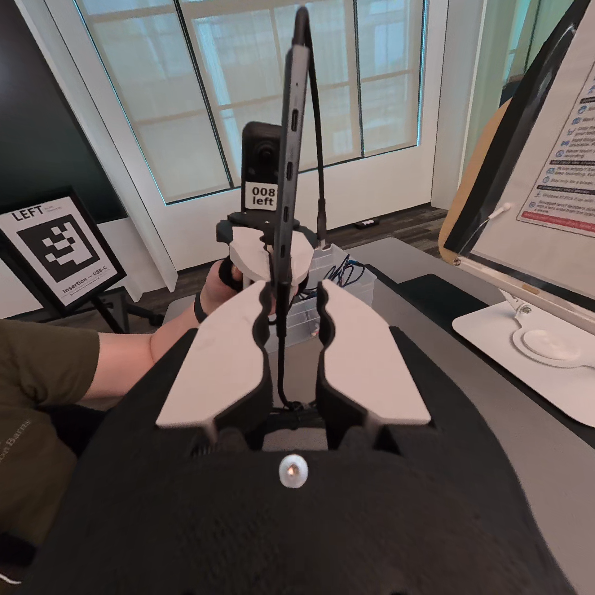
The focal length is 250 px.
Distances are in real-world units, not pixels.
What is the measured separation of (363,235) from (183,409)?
10.091 feet

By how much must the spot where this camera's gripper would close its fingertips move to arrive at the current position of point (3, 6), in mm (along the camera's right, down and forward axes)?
(-1022, -1006, 725)

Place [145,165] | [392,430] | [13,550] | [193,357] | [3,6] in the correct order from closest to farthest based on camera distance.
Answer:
[392,430] → [193,357] → [13,550] → [3,6] → [145,165]

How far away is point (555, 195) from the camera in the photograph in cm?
28.5

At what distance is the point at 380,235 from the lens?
2839mm

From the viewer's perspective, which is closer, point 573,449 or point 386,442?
point 386,442

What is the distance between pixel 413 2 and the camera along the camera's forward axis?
2388 millimetres

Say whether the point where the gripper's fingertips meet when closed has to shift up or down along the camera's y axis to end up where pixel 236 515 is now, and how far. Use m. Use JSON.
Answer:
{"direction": "down", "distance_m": 0.045}

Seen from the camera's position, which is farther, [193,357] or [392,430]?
[193,357]

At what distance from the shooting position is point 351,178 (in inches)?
115.69

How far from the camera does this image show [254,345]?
86 mm

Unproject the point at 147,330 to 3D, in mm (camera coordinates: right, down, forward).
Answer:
(-1190, 263, 1987)

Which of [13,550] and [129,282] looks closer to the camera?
[13,550]

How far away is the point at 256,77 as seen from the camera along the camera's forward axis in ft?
7.727

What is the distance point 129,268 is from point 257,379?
117.53 inches

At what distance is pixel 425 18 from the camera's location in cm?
242.0

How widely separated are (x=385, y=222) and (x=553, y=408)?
3.143 m

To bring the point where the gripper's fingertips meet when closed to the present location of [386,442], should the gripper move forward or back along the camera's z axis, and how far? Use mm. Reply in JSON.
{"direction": "back", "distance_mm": 83}

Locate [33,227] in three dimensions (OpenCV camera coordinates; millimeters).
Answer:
(-695, -184, 657)

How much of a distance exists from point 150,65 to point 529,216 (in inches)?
119.65

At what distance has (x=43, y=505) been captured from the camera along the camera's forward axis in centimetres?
30.0

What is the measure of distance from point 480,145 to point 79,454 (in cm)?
92.3

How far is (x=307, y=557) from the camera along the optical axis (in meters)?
0.040

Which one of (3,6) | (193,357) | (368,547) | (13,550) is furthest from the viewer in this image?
(3,6)

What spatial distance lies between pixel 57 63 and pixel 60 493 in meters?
2.756

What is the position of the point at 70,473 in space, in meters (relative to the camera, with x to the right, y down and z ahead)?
(-0.317, 0.245, 0.348)

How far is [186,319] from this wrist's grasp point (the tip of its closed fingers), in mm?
309
